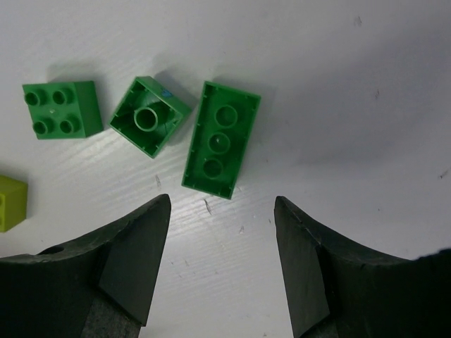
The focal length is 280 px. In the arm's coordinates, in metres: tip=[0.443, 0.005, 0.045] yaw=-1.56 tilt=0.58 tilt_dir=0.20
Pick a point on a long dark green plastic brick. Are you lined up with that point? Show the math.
Long dark green plastic brick: pixel (220, 139)
Spot straight below the gripper: (227, 187)
Offset right in the picture ≈ -0.004 m
Offset up in the picture ≈ 0.030 m
Picture right, in the arm's axes = (cos(yaw), sin(yaw)) = (cos(-1.56), sin(-1.56)) = (0.011, -1.000)
Picture up, in the arm's axes = (-sin(yaw), cos(yaw)) = (1.000, 0.011)
Move = offset right × picture right + offset up × picture up = -0.004 × (0.011, -1.000) + 0.030 × (1.000, 0.011) = (0.030, 0.004) m
Goal = tip + move = (0.443, 0.005) + (0.030, 0.004) = (0.473, 0.009) m
Distance to move = √(0.030² + 0.004²) = 0.030 m
Lined up (within 0.02 m)? 0.030 ≥ 0.02, so no
